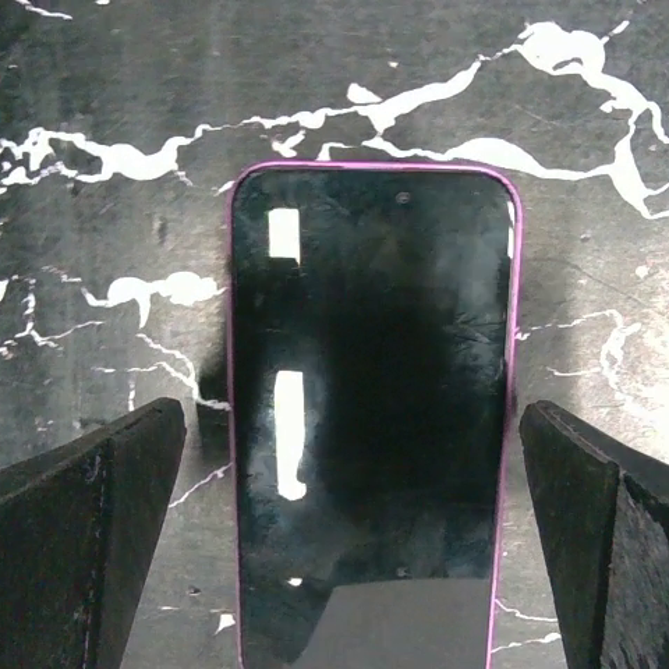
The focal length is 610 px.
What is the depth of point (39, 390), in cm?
16.5
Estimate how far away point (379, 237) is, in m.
0.154
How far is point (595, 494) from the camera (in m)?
0.101
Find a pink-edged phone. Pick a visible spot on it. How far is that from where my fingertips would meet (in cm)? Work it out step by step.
Where the fingertips would meet: pixel (349, 412), depth ≈ 14.9 cm
Pink-edged phone: pixel (368, 418), depth ≈ 16.3 cm
Ahead = object depth − fingertip depth = 16.3 − 14.9 = 1.4 cm
Right of the fingertips ≈ 0.4 cm
Down from the fingertips ≈ 0.3 cm
Straight-line distance = √(ahead² + right² + down²) = √(1.4² + 0.4² + 0.3²) = 1.5 cm
